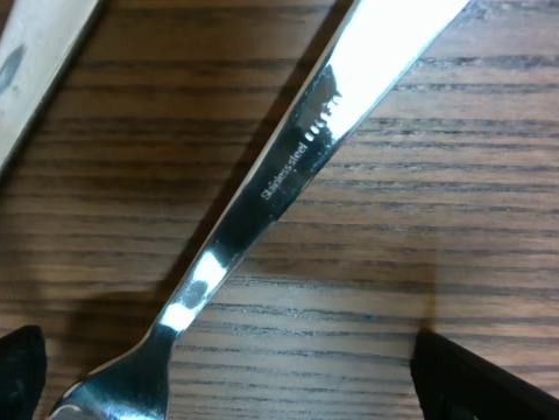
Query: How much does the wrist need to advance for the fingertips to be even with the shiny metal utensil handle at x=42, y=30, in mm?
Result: 8 mm
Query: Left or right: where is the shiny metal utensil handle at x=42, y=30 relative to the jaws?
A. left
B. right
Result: A. left
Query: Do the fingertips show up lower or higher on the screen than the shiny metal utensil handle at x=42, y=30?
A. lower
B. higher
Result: A. lower
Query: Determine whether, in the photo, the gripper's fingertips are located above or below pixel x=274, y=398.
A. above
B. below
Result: A. above
